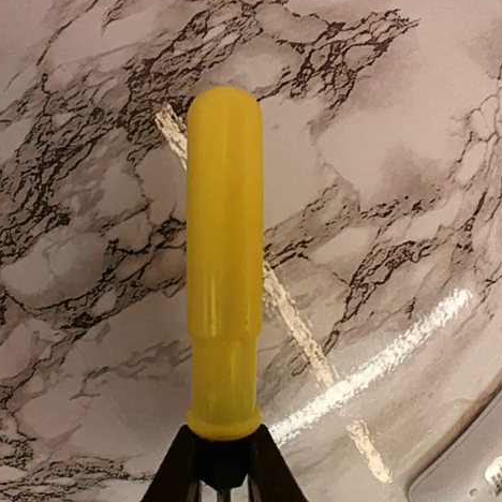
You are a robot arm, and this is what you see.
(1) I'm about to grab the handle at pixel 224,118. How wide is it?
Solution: 16 millimeters
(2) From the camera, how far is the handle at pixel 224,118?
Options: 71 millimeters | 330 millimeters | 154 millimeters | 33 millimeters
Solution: 71 millimeters
